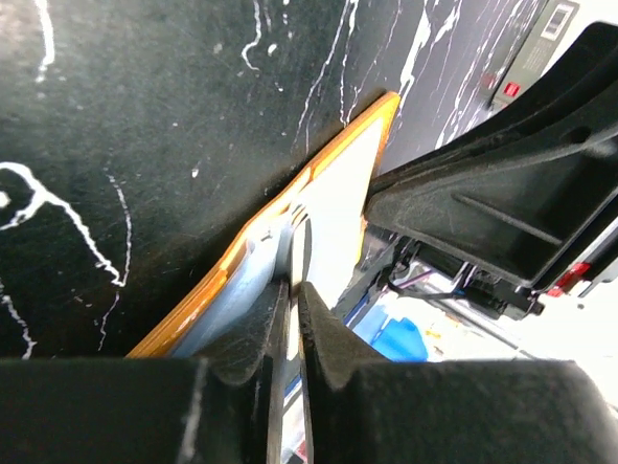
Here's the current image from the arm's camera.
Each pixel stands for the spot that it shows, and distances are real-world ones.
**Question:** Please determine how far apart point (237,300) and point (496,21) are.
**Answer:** 25.1 centimeters

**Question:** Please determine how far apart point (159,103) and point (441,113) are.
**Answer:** 23.1 centimeters

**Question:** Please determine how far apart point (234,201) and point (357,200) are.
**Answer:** 7.6 centimeters

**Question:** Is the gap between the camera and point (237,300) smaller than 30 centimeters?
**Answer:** yes

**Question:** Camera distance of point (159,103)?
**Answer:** 6.5 centimeters

